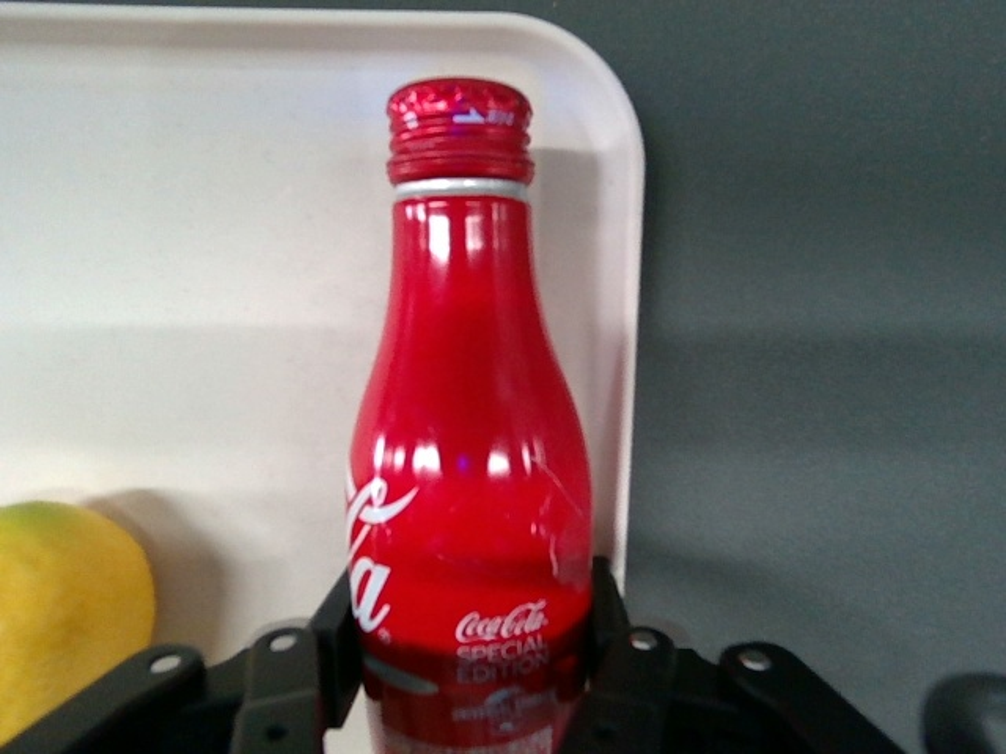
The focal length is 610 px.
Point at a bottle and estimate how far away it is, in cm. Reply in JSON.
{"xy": [469, 473], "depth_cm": 10.4}
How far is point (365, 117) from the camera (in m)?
0.153
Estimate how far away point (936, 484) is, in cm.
16.3
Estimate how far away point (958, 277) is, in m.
0.156
